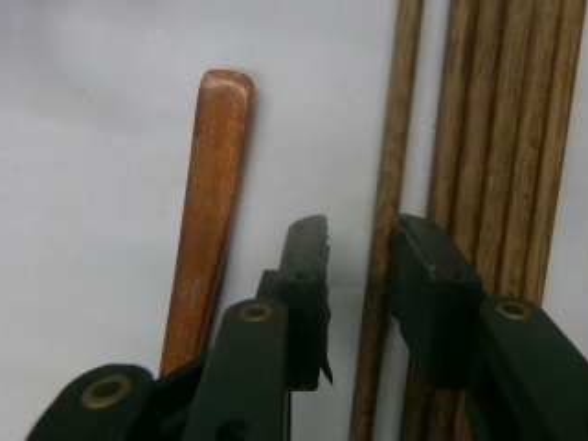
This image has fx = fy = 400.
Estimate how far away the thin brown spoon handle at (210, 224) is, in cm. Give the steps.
True size ≈ 1.3 cm
Endpoints: (183, 220), (228, 228)
Size in pixels = √((228 - 183)² + (228 - 220)²) = 46 px
Distance from the camera = focal length × true size / size in pixels = 400 × 1.3 / 46 = 11.3 cm
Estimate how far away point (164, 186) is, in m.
0.119
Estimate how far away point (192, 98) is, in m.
0.120
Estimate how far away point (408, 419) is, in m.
0.111
